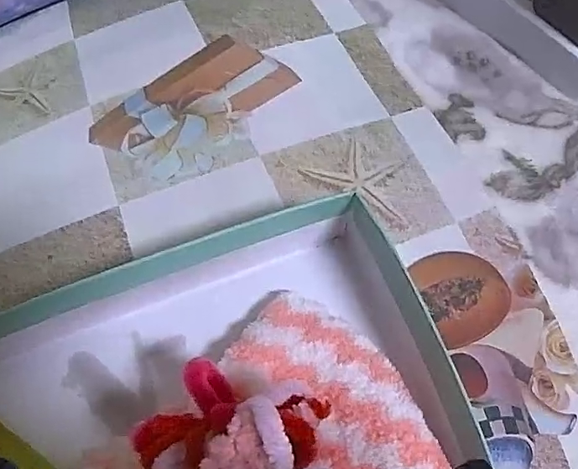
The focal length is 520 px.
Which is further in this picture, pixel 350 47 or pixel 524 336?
pixel 350 47

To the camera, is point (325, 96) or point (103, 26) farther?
point (103, 26)

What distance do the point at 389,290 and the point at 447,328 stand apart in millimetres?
32

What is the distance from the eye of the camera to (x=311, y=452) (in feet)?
0.453

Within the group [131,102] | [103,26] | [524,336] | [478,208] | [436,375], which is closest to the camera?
[436,375]

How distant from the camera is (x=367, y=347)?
0.175 meters

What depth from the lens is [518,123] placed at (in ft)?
0.793

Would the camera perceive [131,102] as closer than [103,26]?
Yes

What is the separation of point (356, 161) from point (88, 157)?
123 mm

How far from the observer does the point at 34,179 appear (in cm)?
22.3

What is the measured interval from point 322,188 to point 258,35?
10.1cm

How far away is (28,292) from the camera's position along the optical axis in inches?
7.81

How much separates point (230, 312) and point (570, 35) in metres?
0.229

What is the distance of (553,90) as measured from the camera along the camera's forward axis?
0.255m

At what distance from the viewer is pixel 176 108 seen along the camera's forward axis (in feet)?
0.787

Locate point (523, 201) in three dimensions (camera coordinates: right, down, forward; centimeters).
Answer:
(10.8, -1.8, 22.0)

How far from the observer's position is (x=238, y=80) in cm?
24.8

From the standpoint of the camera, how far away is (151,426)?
13.9cm

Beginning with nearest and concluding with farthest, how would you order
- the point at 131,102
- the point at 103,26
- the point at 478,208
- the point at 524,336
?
the point at 524,336 → the point at 478,208 → the point at 131,102 → the point at 103,26

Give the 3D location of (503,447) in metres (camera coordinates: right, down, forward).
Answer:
(0.083, 0.077, 0.171)

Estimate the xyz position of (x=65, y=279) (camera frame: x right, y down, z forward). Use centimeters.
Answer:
(-9.4, 1.7, 20.2)

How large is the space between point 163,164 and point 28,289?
8.2 centimetres

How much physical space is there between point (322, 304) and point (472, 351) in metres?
0.062
